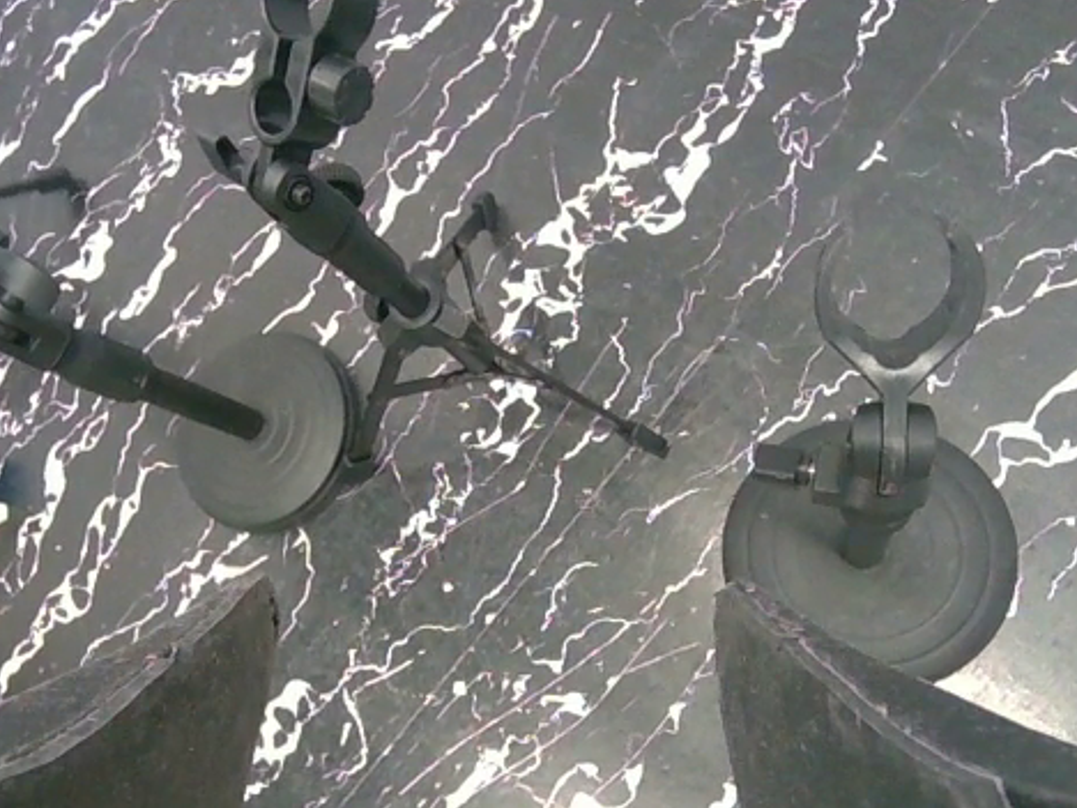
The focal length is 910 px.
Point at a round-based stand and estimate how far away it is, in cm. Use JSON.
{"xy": [261, 484], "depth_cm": 47.3}
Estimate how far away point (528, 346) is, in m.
0.453
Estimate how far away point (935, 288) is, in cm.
39.3
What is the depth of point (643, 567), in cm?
41.4
